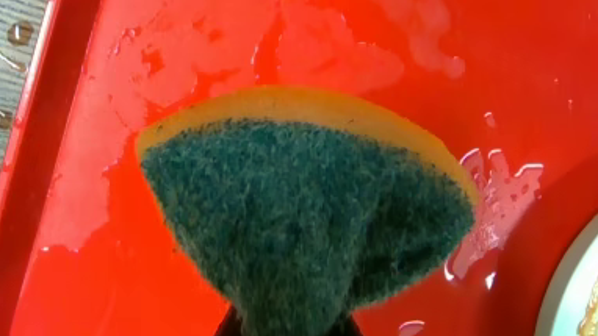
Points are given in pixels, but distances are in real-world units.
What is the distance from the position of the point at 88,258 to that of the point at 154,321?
0.116 ft

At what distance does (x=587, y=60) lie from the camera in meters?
0.23

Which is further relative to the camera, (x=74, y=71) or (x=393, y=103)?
(x=393, y=103)

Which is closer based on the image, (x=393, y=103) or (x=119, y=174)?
(x=119, y=174)

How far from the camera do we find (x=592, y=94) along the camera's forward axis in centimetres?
23.4

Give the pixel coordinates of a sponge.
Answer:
(307,214)

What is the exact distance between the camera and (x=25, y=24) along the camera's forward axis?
18.1 cm

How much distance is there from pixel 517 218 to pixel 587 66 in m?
0.08

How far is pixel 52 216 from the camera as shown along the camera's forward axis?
7.44 inches

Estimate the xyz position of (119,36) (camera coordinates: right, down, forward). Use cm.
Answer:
(-6.7, -4.9, 18.6)

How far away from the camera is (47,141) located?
7.12 inches

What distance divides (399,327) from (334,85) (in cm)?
10.9

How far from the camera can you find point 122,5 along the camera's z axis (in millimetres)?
185

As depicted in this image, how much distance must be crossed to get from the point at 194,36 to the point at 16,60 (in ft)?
0.21

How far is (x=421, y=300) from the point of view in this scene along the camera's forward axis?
8.93 inches

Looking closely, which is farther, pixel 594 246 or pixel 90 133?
pixel 594 246

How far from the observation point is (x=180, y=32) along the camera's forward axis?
191mm

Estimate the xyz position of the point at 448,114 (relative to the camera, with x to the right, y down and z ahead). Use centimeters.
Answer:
(6.4, -2.3, 21.9)
